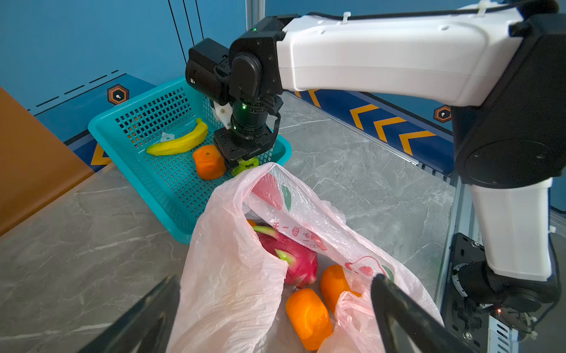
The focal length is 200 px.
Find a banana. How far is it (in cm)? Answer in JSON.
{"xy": [175, 146], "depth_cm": 48.0}
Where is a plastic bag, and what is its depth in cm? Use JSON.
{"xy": [233, 277], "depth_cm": 21.8}
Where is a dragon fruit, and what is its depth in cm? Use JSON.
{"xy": [301, 259], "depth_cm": 31.4}
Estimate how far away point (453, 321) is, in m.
0.354
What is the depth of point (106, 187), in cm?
44.1
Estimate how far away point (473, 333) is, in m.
0.348
